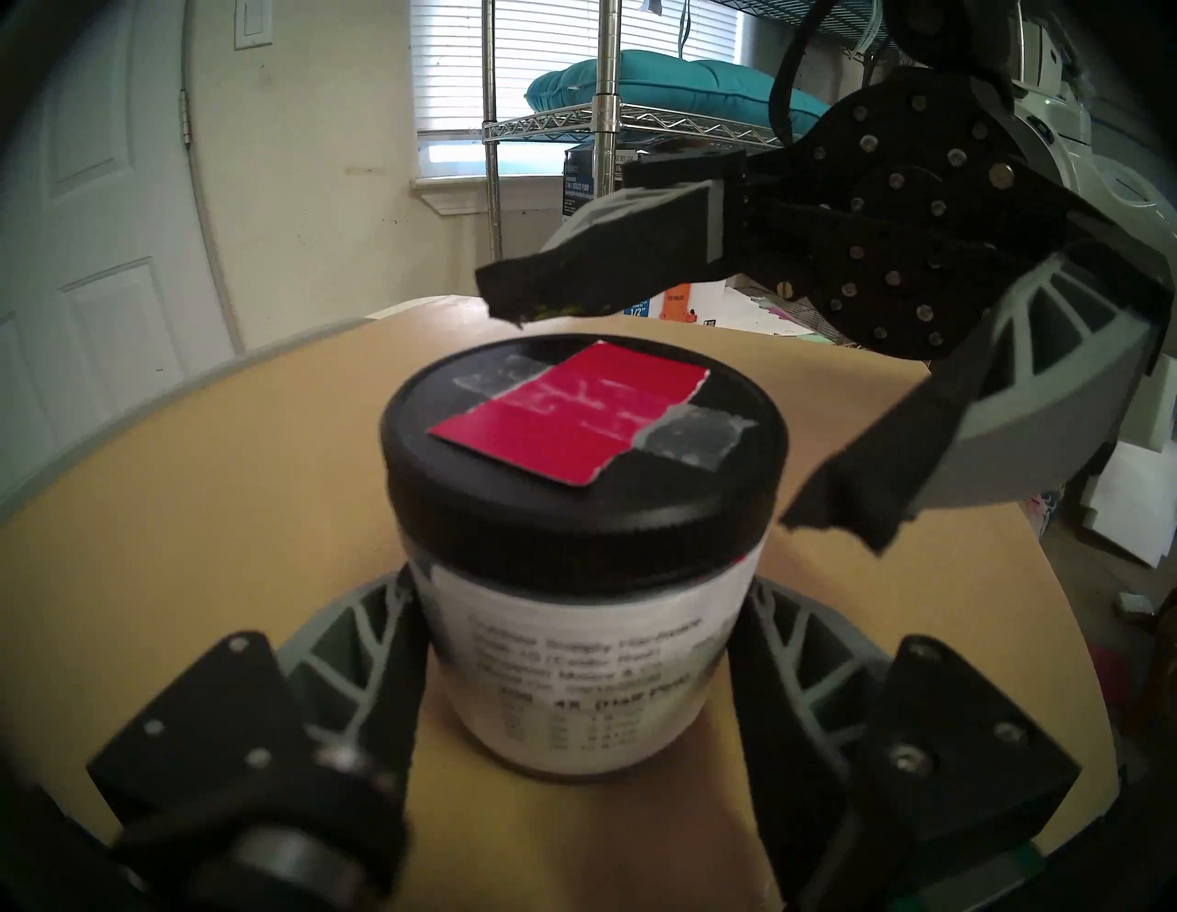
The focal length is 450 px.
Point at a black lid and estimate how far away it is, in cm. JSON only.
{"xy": [659, 521], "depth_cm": 5.8}
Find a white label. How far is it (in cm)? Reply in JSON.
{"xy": [566, 688], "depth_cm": 7.3}
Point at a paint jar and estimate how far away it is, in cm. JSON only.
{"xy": [582, 600], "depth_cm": 6.3}
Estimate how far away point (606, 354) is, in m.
0.096
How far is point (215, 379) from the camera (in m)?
0.259
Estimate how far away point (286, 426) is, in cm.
22.2
